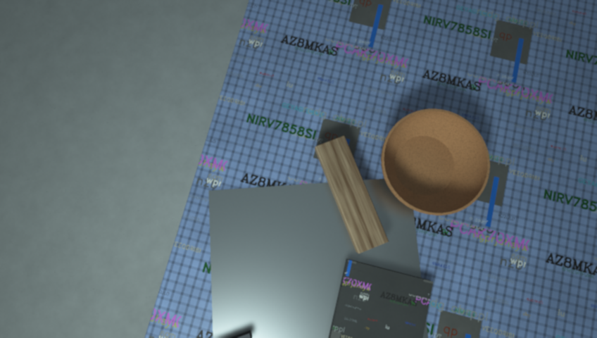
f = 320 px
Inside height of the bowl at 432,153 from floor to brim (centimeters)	3.9
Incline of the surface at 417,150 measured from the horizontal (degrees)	0
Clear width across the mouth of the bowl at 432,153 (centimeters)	14.0
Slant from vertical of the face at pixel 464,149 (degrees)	42
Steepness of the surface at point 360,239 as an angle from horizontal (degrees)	0
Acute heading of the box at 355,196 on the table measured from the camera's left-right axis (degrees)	69
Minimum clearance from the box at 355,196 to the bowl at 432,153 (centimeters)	2.8
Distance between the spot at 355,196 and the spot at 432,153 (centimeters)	13.6
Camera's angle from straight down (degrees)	8
